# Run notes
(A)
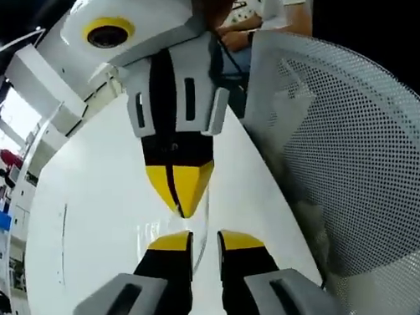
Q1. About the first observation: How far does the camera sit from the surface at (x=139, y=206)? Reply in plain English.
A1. Its depth is about 12.3 inches.

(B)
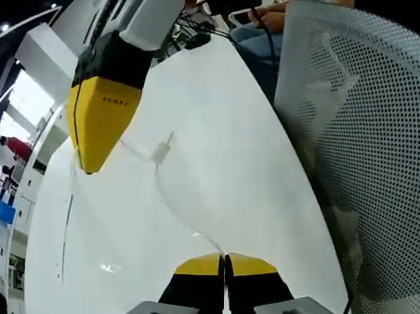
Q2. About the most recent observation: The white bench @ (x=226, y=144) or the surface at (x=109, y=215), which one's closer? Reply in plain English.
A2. The white bench @ (x=226, y=144), it seems.

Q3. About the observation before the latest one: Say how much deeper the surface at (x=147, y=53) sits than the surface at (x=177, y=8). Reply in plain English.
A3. It's 1.5 inches deeper.

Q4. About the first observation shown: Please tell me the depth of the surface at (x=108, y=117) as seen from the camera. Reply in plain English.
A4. Roughly 24.1 inches from the viewpoint.

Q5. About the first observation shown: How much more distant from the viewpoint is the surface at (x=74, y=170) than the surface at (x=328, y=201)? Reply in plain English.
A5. The surface at (x=74, y=170) is farther by 13.7 inches.

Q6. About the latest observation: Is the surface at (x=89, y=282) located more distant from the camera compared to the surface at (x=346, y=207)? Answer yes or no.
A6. yes

